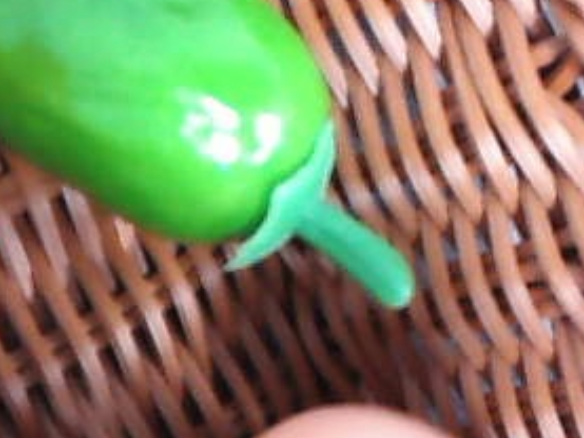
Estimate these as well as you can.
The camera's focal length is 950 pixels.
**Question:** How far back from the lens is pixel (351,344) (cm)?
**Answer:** Its depth is about 14.1cm.

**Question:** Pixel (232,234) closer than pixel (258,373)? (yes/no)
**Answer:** Yes.

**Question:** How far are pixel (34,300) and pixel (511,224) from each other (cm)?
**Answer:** That's roughly 6.5cm.

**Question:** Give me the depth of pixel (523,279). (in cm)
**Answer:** It's 12.3cm away.

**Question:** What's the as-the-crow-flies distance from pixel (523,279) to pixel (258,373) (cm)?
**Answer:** My estimate is 4.3cm.

